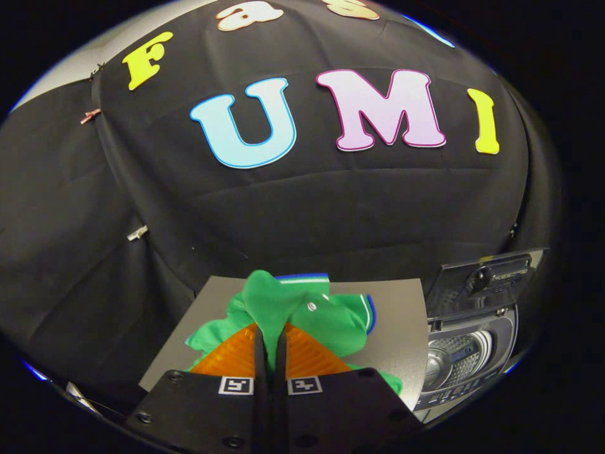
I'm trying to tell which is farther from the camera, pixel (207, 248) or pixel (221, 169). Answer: pixel (207, 248)
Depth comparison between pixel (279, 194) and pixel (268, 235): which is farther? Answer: pixel (268, 235)
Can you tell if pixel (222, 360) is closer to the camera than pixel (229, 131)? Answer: yes
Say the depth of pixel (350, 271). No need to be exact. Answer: roughly 91 centimetres
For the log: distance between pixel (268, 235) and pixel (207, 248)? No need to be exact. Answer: roughly 31 centimetres
